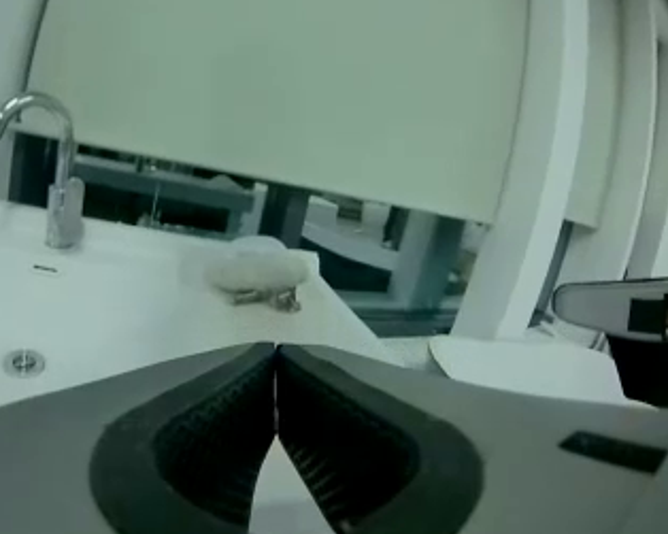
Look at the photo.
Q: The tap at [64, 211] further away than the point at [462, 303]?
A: No.
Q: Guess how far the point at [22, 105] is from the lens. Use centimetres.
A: 26.6cm.
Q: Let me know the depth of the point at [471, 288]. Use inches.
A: 51.4in.
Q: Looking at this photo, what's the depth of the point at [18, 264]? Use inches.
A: 14.6in.
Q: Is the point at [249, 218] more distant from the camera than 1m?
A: Yes.
